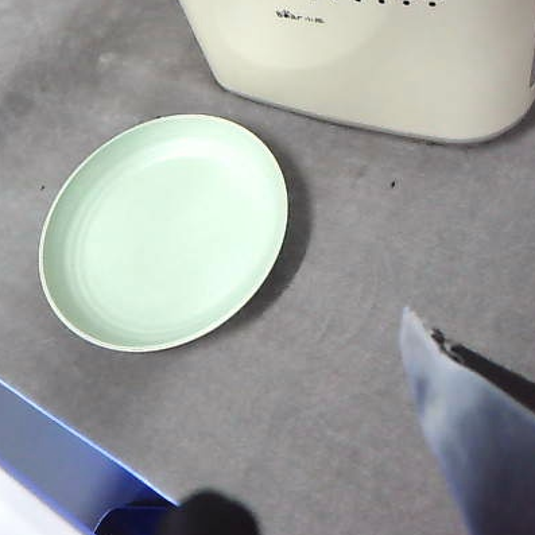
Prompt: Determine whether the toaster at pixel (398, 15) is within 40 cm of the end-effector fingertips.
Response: yes

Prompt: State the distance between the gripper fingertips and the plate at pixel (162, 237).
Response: 0.336 m

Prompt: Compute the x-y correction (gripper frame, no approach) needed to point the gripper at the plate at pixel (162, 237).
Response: left by 0.027 m; down by 0.110 m

